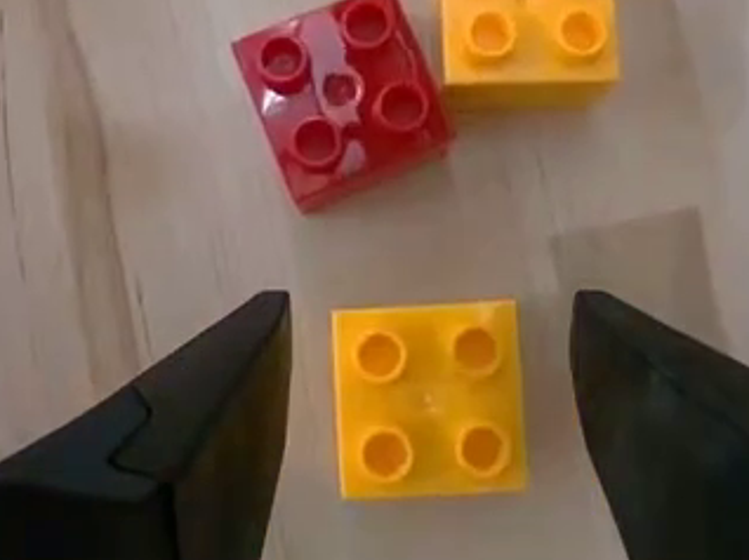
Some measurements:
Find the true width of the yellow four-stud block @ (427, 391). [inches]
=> 1.2 inches
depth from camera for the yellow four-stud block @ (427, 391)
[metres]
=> 0.127 metres
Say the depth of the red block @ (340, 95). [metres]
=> 0.136 metres
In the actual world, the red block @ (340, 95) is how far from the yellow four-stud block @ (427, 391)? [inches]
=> 2.1 inches
